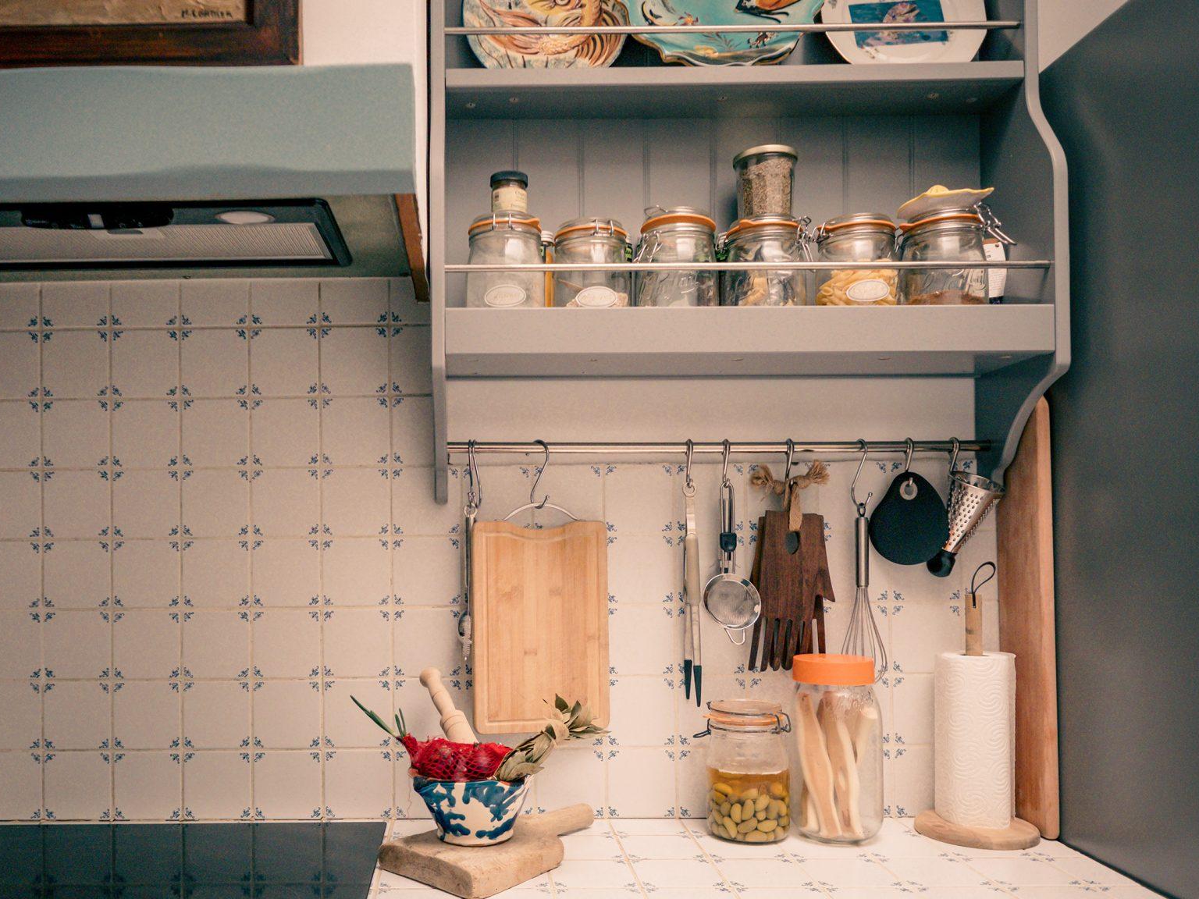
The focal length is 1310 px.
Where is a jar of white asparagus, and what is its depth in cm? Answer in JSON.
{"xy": [837, 747], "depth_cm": 164.9}
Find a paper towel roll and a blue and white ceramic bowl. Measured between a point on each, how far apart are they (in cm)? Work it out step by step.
Paper towel roll: at (974, 740), depth ~ 167.9 cm
Blue and white ceramic bowl: at (472, 808), depth ~ 156.8 cm
Gap across the image ~ 65.1 cm
Depth gap = 167.9 - 156.8 = 11.1 cm
Total distance = sqrt(gap across the image**2 + depth gap**2) = sqrt(65.1**2 + 11.1**2) = 66.0 cm
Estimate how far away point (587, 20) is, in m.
1.719
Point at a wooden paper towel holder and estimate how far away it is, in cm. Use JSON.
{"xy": [960, 830], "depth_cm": 166.0}
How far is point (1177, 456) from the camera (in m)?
1.479
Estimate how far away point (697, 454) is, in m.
1.791
